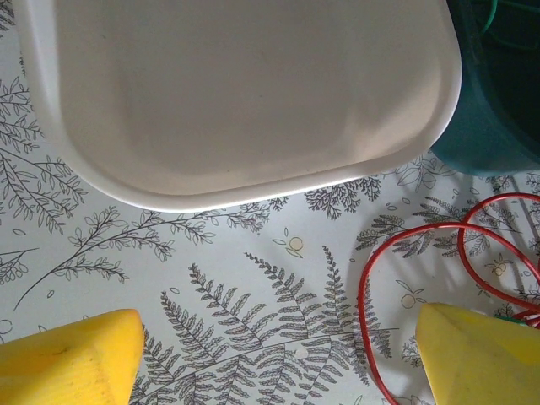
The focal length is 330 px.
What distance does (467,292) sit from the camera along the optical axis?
0.636 ft

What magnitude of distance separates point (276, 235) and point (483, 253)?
0.13 metres

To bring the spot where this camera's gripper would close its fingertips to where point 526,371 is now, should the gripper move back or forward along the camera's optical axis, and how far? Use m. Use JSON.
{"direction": "back", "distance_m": 0.036}

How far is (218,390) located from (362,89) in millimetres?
181

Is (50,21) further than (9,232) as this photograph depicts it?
No

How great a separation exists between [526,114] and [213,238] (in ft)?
0.71

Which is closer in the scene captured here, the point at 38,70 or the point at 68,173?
the point at 38,70

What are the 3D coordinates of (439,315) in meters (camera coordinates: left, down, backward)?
(-0.042, 0.028, -0.081)

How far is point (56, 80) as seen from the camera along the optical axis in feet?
0.37

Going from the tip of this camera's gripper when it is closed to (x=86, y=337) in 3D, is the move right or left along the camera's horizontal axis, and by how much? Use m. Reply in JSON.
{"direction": "left", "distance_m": 0.044}

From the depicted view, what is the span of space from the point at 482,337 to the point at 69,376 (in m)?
0.09

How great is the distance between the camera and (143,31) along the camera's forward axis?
179mm

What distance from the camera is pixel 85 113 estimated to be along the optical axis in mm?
121

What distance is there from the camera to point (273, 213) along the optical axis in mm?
181

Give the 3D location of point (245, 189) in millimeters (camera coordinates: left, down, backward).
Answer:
(9, -5, -114)

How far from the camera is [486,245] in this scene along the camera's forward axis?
0.20 meters

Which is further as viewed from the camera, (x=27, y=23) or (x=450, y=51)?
(x=450, y=51)

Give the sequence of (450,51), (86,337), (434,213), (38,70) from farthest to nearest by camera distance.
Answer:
1. (434,213)
2. (450,51)
3. (38,70)
4. (86,337)

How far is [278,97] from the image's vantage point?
0.19m

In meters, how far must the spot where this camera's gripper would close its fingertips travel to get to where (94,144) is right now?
0.09

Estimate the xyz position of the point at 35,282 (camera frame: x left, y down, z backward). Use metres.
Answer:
(0.114, 0.038, -0.157)

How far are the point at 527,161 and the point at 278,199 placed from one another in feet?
0.38

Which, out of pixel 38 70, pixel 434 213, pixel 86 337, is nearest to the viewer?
pixel 86 337

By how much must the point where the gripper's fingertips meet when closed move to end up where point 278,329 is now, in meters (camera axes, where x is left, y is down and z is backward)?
(-0.001, 0.032, -0.079)

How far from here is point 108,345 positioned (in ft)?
0.25

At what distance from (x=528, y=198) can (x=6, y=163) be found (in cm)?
28.7

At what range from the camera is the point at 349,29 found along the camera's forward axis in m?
0.19
